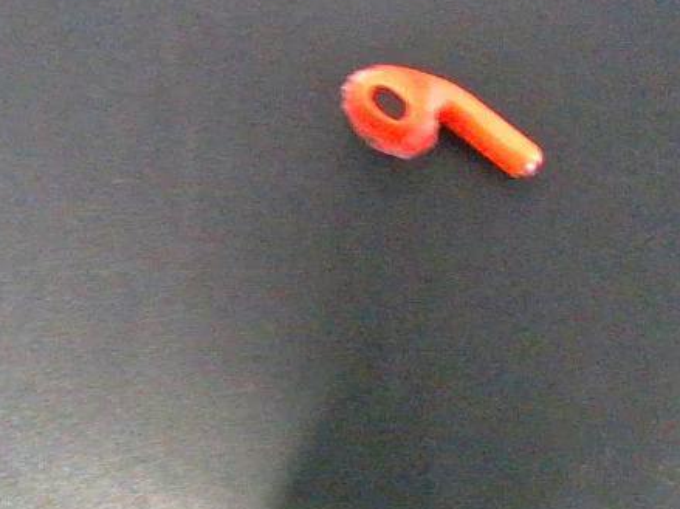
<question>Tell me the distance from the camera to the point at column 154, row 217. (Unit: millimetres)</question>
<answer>around 122mm</answer>
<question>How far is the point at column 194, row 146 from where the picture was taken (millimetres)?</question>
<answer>around 121mm</answer>
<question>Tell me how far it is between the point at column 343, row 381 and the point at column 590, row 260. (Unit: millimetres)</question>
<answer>around 47mm</answer>
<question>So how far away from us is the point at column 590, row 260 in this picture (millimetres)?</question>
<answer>around 115mm</answer>
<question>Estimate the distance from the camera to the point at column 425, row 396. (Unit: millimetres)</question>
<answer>around 118mm</answer>
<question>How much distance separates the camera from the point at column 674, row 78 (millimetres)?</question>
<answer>around 113mm</answer>
